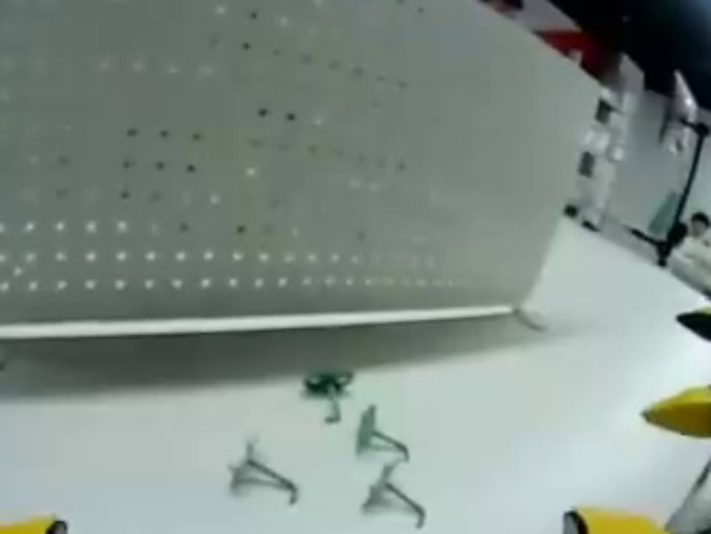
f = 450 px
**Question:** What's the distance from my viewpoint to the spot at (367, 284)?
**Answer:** About 49.4 centimeters from the camera.

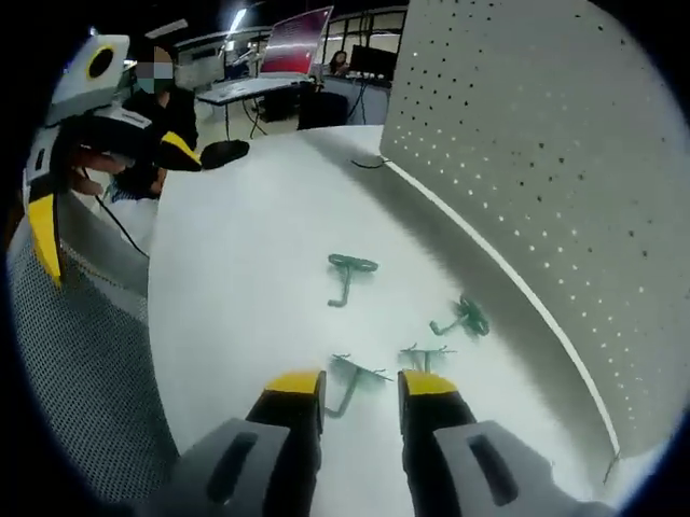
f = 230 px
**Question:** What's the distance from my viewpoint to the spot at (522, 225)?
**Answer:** About 20.5 centimeters from the camera.

